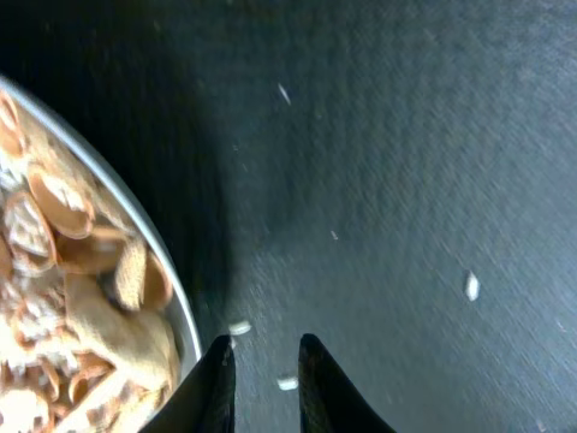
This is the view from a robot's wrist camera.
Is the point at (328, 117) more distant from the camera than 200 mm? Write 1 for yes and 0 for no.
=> 0
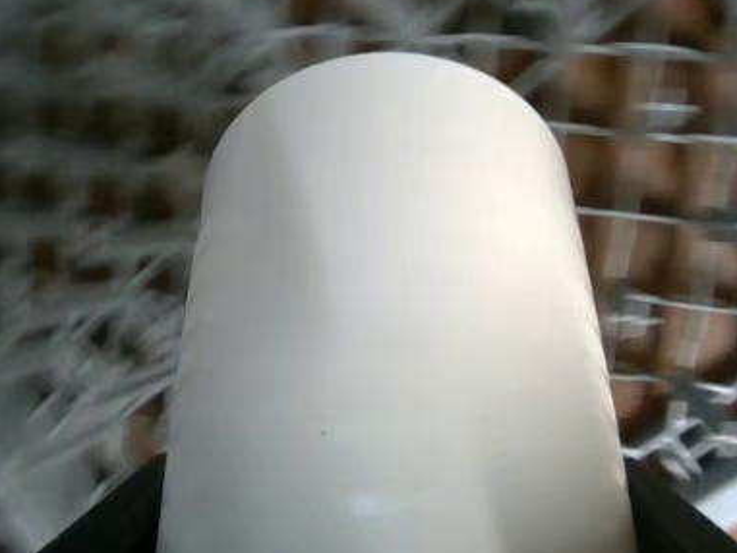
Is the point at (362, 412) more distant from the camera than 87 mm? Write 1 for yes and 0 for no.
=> 0
